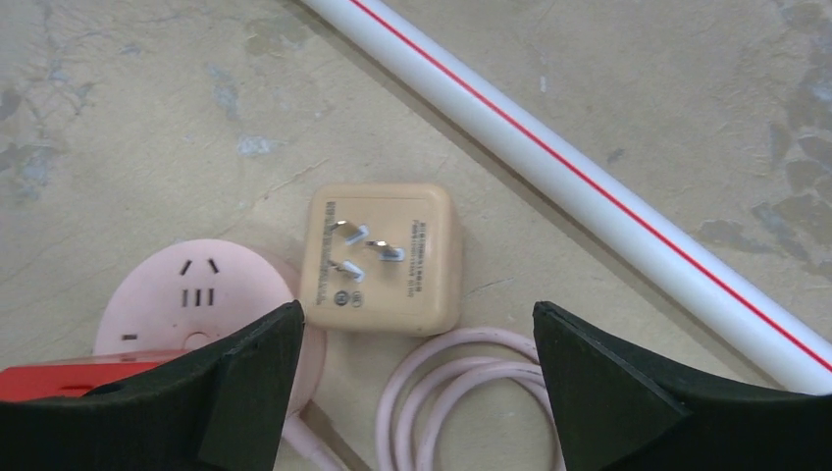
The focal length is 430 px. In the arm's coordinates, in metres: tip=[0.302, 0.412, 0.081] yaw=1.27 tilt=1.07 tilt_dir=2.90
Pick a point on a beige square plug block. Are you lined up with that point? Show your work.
Beige square plug block: pixel (380, 287)
Spot straight below the gripper: (419, 317)
Error right in the picture ≈ -0.014 m
Error up in the picture ≈ 0.011 m
Picture right, in the arm's axes = (cos(yaw), sin(yaw)) = (cos(1.27), sin(1.27)) = (0.296, 0.955)
Picture up, in the arm's axes = (-sin(yaw), cos(yaw)) = (-0.955, 0.296)
Move = error right * picture right + error up * picture up = -0.014 * (0.296, 0.955) + 0.011 * (-0.955, 0.296) = (-0.015, -0.010) m
New position = tip + move = (0.302, 0.412) + (-0.015, -0.010) = (0.287, 0.402) m
Length of the move = sqrt((-0.015)^2 + (-0.010)^2) = 0.018 m
Lined up (within 0.02 m)? 0.018 < 0.02, so yes
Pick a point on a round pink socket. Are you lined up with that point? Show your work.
Round pink socket: pixel (206, 285)
Spot straight below the gripper: (419, 317)
Error right in the picture ≈ -0.102 m
Error up in the picture ≈ 0.018 m
Picture right, in the arm's axes = (cos(yaw), sin(yaw)) = (cos(1.27), sin(1.27)) = (0.296, 0.955)
Picture up, in the arm's axes = (-sin(yaw), cos(yaw)) = (-0.955, 0.296)
Move = error right * picture right + error up * picture up = -0.102 * (0.296, 0.955) + 0.018 * (-0.955, 0.296) = (-0.047, -0.092) m
New position = tip + move = (0.302, 0.412) + (-0.047, -0.092) = (0.255, 0.320) m
Length of the move = sqrt((-0.047)^2 + (-0.092)^2) = 0.103 m
Lined up (within 0.02 m)? 0.103 >= 0.02, so no
